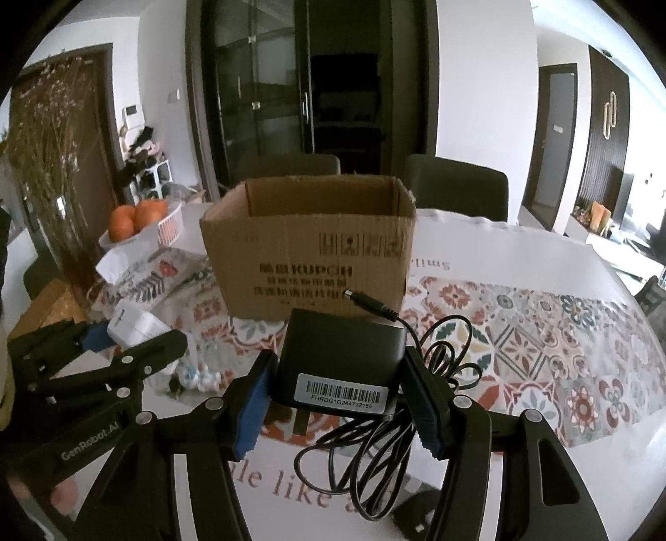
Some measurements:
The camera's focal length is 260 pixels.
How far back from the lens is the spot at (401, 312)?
34.3 cm from the camera.
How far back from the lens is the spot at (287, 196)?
37.2 cm from the camera.
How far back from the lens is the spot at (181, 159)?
147.9 cm from the camera.
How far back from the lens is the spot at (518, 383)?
23.9 cm from the camera.
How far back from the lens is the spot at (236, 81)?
118.1 cm from the camera.
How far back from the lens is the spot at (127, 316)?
11.8 cm from the camera.
